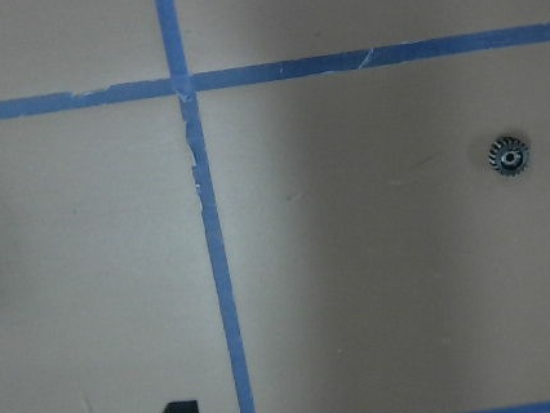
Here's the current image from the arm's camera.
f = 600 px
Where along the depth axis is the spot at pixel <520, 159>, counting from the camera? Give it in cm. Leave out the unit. 33.4
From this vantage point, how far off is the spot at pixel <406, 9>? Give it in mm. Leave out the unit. 317
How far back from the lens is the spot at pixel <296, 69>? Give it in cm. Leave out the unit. 33.2
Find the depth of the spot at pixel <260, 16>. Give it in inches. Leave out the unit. 12.8
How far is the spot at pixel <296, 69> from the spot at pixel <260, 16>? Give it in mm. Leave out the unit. 34
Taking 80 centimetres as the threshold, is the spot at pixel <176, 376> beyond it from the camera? no
